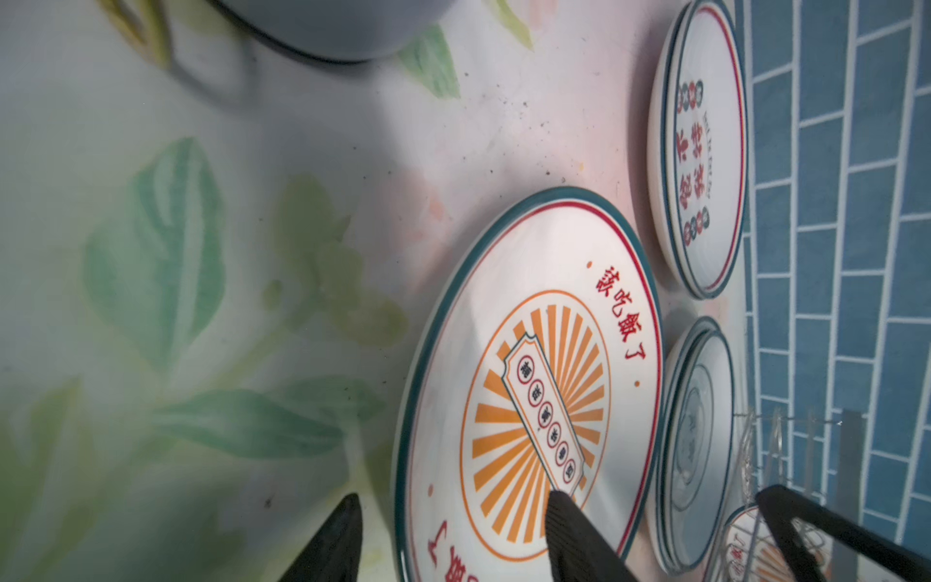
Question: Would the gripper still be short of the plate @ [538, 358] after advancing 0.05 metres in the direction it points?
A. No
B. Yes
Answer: B

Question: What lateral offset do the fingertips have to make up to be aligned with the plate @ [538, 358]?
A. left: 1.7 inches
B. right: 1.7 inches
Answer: B

